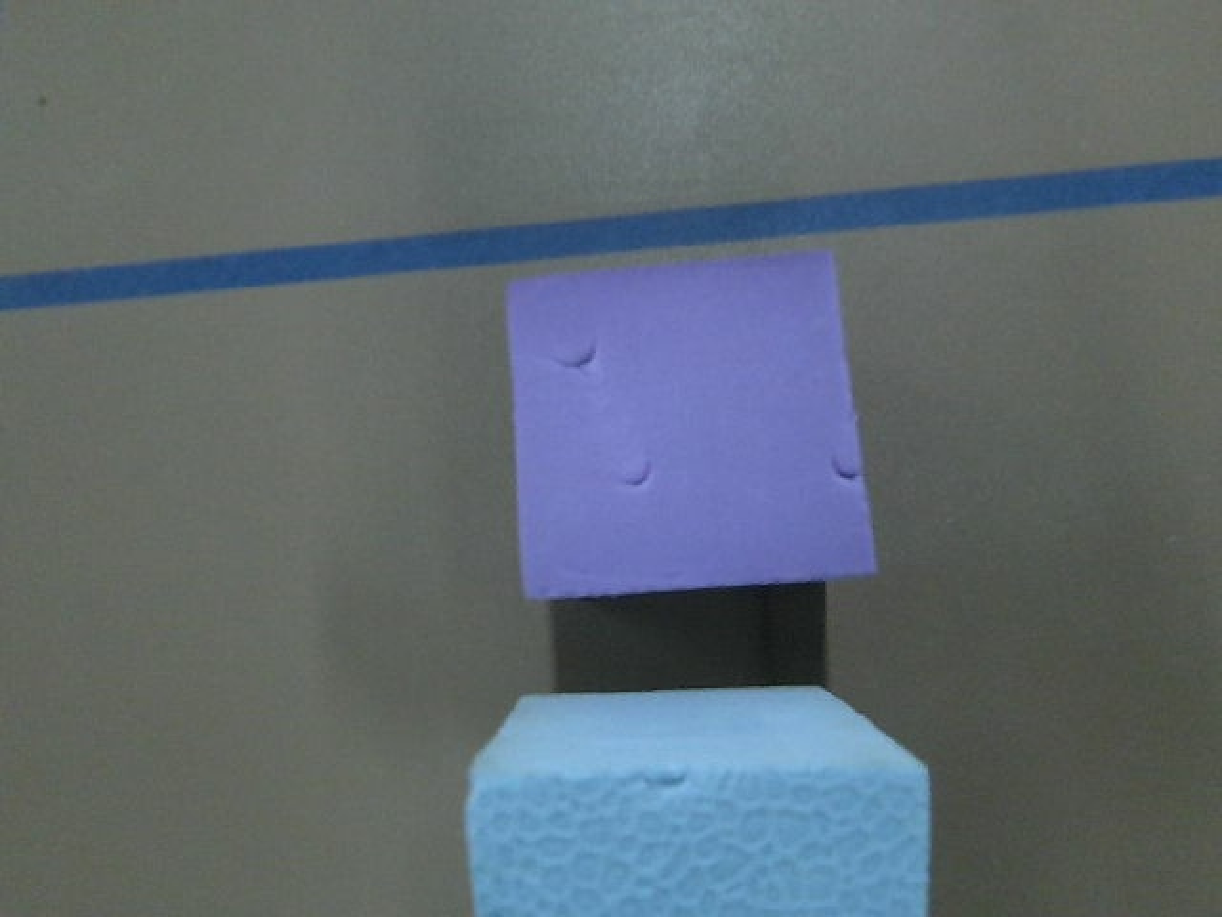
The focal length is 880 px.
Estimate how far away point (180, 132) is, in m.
0.24
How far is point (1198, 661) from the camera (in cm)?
20.1
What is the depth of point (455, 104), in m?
0.24
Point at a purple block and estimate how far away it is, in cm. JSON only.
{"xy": [684, 421], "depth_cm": 15.6}
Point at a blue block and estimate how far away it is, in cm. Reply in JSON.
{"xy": [722, 801], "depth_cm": 11.5}
